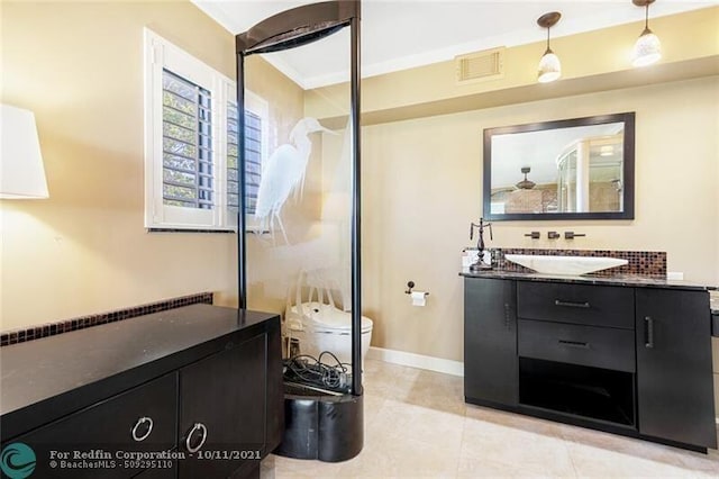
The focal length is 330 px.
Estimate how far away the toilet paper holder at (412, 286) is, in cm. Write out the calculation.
Edges: (405, 292), (429, 292)
True span ≈ 20.4 cm
Span in the image = 429 − 405 = 24 px
Depth = focal length × true span / span in the image = 330 × 20.4 / 24 = 280.5 cm
